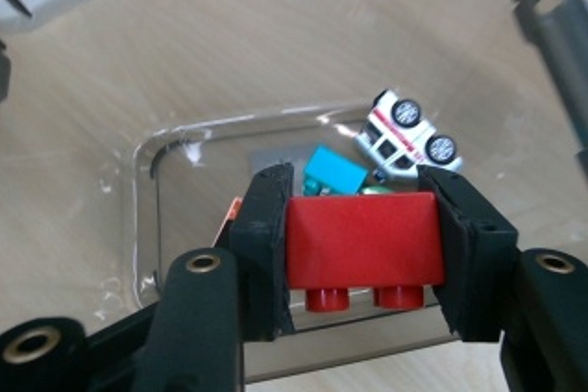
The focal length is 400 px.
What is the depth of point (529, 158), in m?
0.276
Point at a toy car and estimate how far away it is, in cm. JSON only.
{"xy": [398, 141], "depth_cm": 22.5}
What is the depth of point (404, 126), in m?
0.224
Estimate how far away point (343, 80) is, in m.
0.288
